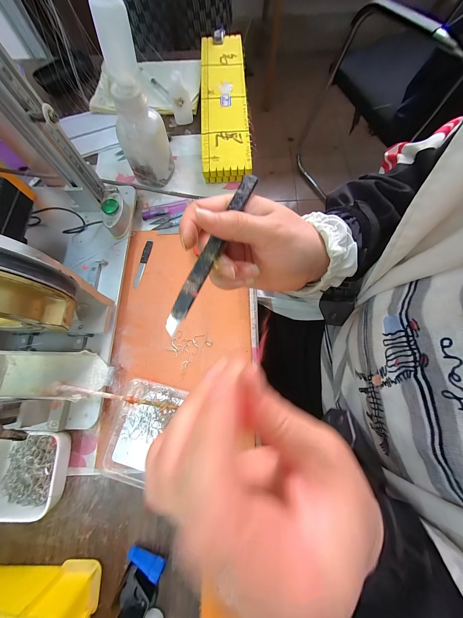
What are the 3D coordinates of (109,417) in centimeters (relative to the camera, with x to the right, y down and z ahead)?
(-15.2, 13.4, 27.3)

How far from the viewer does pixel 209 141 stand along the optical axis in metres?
0.368

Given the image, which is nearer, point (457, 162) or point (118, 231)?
point (457, 162)

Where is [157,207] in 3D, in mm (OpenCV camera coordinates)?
(-119, -161, 349)

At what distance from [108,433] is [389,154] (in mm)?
483

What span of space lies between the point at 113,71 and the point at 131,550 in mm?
524

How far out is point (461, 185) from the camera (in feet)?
0.469

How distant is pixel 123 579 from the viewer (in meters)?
0.232

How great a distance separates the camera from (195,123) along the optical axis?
41.4 centimetres

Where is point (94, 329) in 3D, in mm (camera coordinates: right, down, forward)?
(-168, 24, 269)

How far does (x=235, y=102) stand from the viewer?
39.1 centimetres

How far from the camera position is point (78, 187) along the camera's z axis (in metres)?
0.298

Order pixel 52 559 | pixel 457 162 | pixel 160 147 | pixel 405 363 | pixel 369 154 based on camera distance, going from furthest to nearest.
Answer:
pixel 369 154 > pixel 160 147 > pixel 52 559 > pixel 405 363 > pixel 457 162

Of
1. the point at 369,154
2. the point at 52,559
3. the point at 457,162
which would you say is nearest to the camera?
the point at 457,162

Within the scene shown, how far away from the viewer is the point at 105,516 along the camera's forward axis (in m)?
0.251

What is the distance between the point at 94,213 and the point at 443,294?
0.427 m

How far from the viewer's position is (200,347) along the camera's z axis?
11.71 inches

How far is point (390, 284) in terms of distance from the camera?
0.208 meters

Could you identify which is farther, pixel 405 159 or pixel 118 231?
pixel 118 231

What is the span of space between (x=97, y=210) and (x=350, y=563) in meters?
0.434

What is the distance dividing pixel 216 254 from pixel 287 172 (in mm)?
1329

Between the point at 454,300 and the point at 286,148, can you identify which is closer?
the point at 454,300

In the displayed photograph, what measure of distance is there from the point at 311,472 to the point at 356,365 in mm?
178
